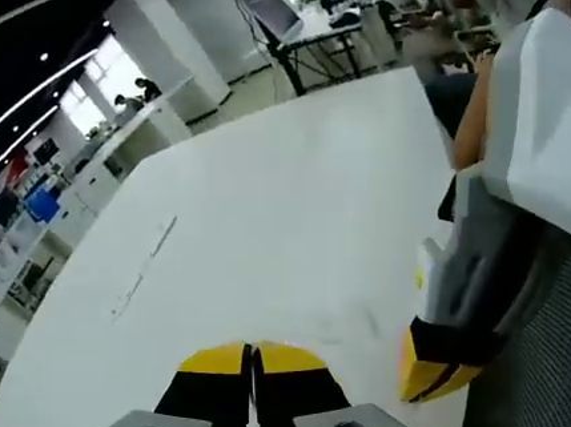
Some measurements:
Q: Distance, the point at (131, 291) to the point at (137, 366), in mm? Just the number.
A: 196
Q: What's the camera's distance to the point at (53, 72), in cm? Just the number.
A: 388
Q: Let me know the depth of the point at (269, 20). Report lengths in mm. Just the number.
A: 761
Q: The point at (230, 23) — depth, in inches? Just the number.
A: 163
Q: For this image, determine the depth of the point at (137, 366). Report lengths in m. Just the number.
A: 0.36
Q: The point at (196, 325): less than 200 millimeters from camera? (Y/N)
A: N
